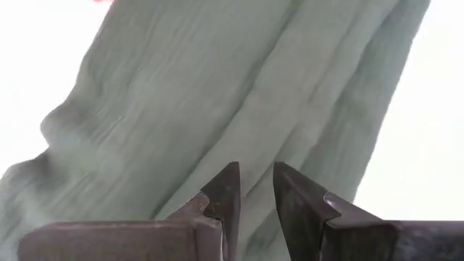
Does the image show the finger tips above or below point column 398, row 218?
above

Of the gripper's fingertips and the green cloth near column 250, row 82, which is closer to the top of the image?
the green cloth near column 250, row 82

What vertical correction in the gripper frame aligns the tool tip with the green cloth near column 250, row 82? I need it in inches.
1.3 in up

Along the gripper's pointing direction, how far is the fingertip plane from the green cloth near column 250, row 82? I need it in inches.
2.3 in

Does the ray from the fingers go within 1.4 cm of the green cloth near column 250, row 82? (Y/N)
N

